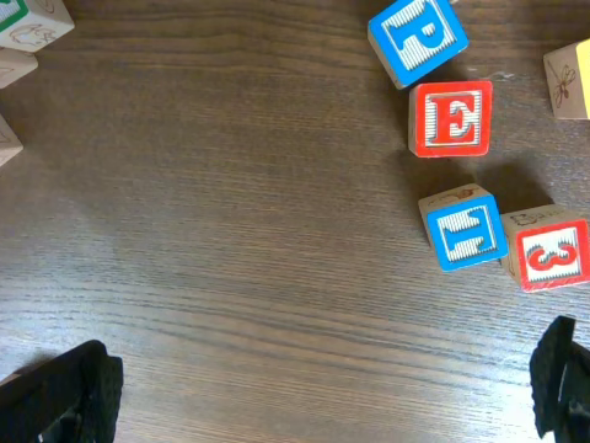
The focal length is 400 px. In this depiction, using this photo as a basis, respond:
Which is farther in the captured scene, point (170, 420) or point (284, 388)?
point (170, 420)

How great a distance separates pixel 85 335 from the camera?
26.4cm

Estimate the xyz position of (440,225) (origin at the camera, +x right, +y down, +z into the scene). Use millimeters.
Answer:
(65, 2, 177)

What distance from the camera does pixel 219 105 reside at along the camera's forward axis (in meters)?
0.208

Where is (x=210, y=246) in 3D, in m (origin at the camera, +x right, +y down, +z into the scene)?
(-0.048, 0.014, 0.231)

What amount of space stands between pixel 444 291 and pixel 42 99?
0.807ft

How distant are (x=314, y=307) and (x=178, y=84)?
142 mm

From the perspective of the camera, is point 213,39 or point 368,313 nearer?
point 213,39

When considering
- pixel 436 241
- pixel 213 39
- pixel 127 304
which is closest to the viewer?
pixel 436 241

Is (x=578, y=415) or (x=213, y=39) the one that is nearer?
(x=578, y=415)

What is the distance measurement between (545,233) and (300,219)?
0.117 meters

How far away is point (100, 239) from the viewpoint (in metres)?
0.242

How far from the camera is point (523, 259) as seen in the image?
0.175m

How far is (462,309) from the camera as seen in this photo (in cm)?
21.7

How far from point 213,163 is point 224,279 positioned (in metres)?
0.068

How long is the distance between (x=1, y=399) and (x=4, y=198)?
226 millimetres

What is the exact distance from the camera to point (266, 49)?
0.646 ft

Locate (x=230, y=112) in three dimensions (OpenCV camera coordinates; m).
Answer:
(-0.033, -0.057, 0.208)

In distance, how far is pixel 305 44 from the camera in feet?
0.634

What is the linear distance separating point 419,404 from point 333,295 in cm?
8.7

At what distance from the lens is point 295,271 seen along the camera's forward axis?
0.744 feet

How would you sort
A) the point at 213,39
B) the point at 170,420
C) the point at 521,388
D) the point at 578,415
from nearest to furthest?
the point at 578,415
the point at 213,39
the point at 521,388
the point at 170,420

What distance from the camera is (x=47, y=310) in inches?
10.37
